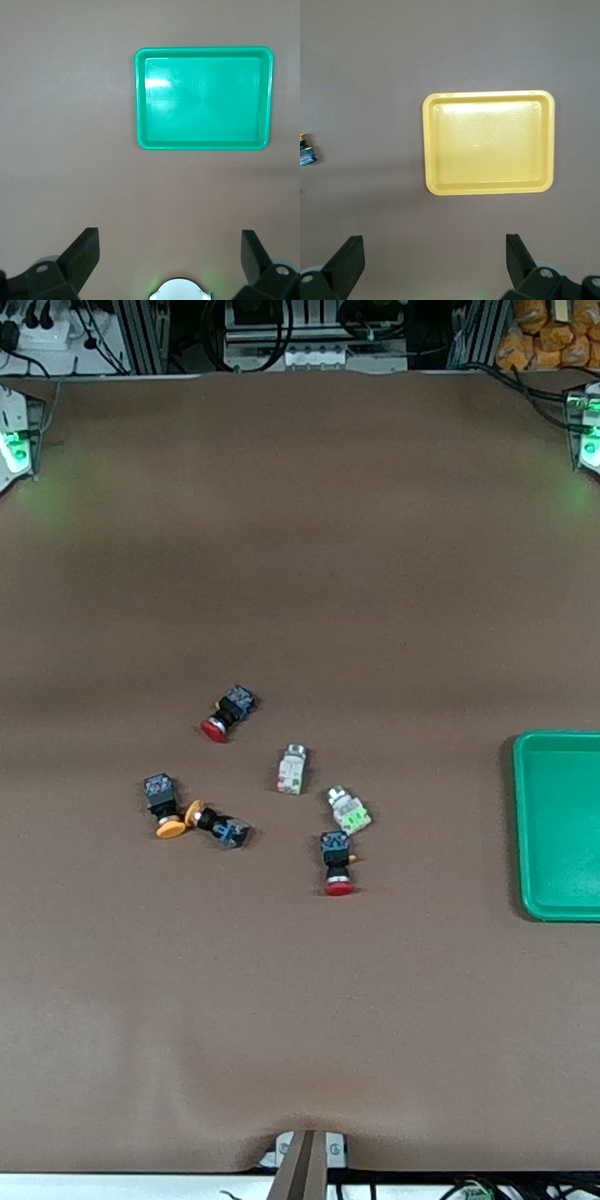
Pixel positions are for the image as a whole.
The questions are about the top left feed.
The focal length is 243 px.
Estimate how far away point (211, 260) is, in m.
0.722
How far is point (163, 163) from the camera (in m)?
0.666
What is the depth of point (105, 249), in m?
0.726
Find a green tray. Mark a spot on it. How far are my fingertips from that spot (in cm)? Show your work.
Where the fingertips would meet: pixel (170, 244), depth ≈ 16.4 cm
Green tray: pixel (203, 146), depth ≈ 63.4 cm
Ahead = object depth - fingertip depth = 63.4 - 16.4 = 47.0 cm
Right of the fingertips ≈ 5.8 cm
Down from the fingertips ≈ -8.0 cm
Distance = sqrt(ahead^2 + right^2 + down^2) = sqrt(47.0^2 + 5.8^2 + (-8.0)^2) = 48.0 cm
